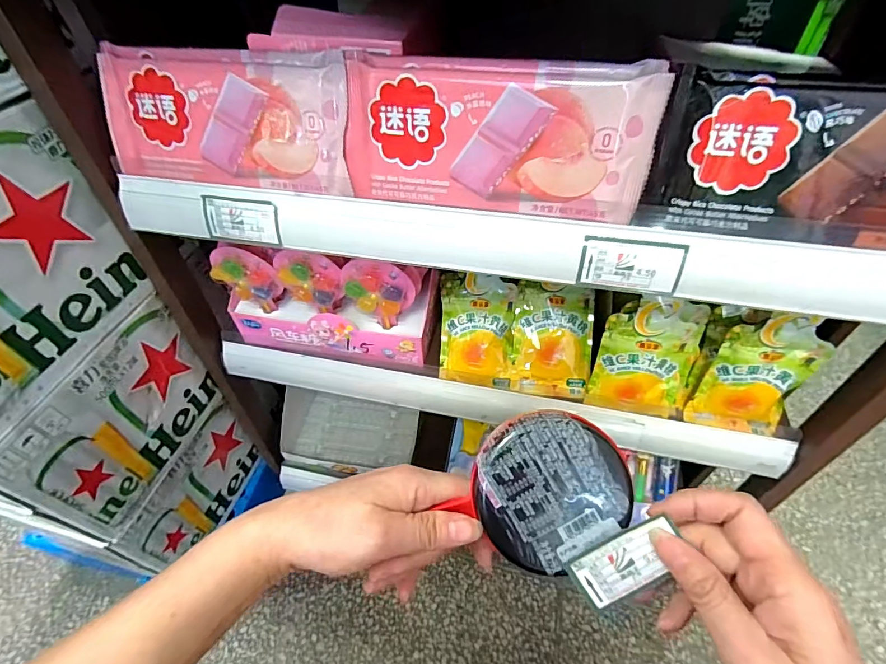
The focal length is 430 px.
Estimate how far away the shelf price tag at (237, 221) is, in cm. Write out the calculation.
Edges: (204, 217), (279, 225)
Real size ≈ 5.8 cm
Size in pixels = √((279 - 204)² + (225 - 217)²) = 75 px
Depth = focal length × real size / size in pixels = 430 × 5.8 / 75 = 33.3 cm
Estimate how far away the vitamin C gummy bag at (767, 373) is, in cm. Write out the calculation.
Edges: (800, 314), (717, 427)
Real size ≈ 12.3 cm
Size in pixels = √((800 - 717)² + (427 - 314)²) = 140 px
Depth = focal length × real size / size in pixels = 430 × 12.3 / 140 = 37.8 cm
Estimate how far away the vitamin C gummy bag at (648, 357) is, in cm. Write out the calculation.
Edges: (663, 296), (631, 411)
Real size ≈ 10.9 cm
Size in pixels = √((663 - 631)² + (411 - 296)²) = 119 px
Depth = focal length × real size / size in pixels = 430 × 10.9 / 119 = 39.4 cm
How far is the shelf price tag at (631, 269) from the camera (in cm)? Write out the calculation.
Edges: (580, 258), (682, 271)
Real size ≈ 6.8 cm
Size in pixels = √((682 - 580)² + (271 - 258)²) = 103 px
Depth = focal length × real size / size in pixels = 430 × 6.8 / 103 = 28.4 cm
